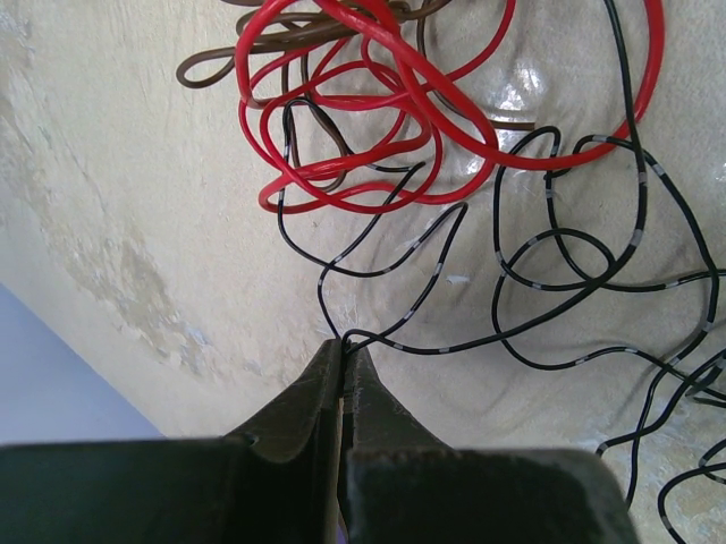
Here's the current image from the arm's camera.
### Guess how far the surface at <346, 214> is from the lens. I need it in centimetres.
~15.8 centimetres.

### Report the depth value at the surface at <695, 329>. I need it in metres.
~0.113 metres.

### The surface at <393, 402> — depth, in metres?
~0.092 metres.

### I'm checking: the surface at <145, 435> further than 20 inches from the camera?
No.

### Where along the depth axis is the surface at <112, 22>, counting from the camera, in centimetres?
~17.7 centimetres.

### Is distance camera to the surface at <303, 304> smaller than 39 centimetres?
Yes.

